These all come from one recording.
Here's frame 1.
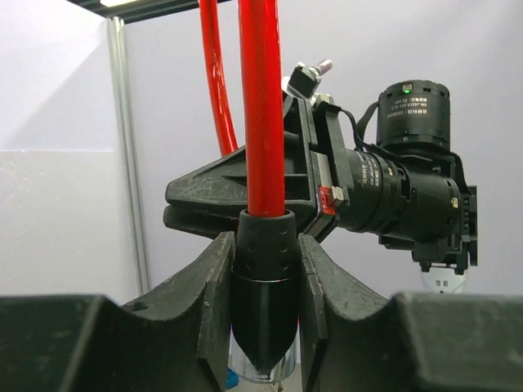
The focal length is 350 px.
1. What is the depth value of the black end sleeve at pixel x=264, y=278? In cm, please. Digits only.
11.5
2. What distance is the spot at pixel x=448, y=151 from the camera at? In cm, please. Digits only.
26.3
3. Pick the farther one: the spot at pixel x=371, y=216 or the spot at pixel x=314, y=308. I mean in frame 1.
spot at pixel x=371, y=216
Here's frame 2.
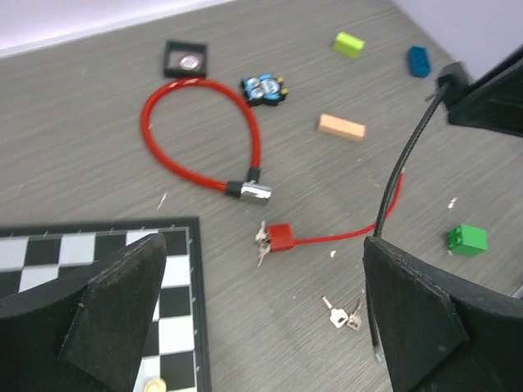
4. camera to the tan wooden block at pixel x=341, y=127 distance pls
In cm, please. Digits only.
57.2
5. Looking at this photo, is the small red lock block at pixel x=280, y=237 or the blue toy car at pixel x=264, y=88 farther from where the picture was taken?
blue toy car
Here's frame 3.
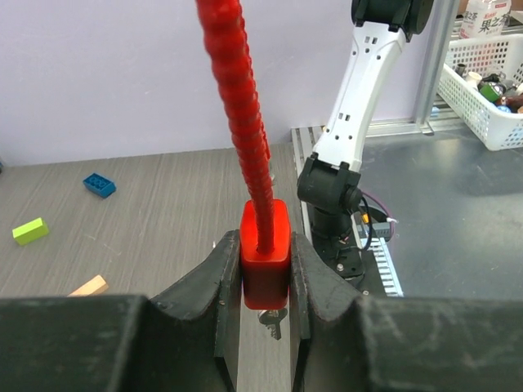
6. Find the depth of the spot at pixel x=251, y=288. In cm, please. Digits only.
12.7
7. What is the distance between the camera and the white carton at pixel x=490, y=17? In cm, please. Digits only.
82.2
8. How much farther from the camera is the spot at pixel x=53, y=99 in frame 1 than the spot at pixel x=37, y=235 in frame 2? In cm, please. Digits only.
40.6
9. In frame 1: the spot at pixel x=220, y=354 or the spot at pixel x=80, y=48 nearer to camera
spot at pixel x=220, y=354
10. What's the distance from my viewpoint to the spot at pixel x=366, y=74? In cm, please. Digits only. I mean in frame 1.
79.3
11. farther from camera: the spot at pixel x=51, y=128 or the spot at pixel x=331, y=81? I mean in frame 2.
spot at pixel x=331, y=81
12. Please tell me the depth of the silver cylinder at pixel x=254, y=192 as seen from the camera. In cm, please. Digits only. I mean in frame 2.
48.0
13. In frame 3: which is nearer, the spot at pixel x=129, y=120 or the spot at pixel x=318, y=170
spot at pixel x=318, y=170
